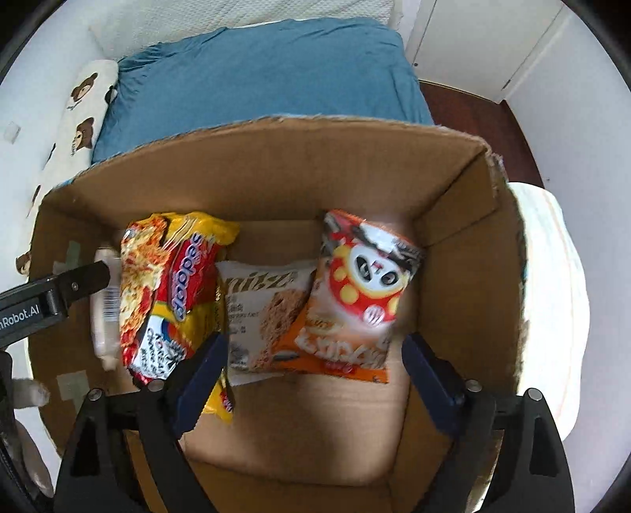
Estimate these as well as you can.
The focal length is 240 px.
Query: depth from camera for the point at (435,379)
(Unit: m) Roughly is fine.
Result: Maybe 0.07 metres.
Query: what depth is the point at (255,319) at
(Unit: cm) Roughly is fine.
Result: About 16 centimetres from the camera.
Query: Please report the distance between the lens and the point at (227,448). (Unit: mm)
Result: 160 millimetres, roughly.
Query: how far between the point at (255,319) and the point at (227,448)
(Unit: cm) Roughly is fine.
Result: Around 13 centimetres, point to point.
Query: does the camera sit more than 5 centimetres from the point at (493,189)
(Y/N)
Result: Y
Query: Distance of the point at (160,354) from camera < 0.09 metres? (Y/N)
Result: N
